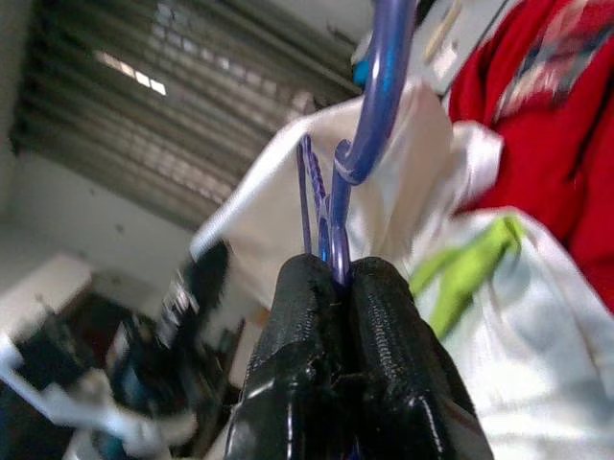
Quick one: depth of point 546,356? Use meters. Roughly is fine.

Looks like 0.19 meters.

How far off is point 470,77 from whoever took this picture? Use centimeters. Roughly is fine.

Roughly 37 centimeters.

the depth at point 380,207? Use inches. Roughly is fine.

I'd estimate 11 inches.

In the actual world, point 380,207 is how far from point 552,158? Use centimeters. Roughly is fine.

~11 centimeters

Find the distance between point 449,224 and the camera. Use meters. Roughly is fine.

It's about 0.27 meters away.

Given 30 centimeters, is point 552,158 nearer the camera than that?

yes

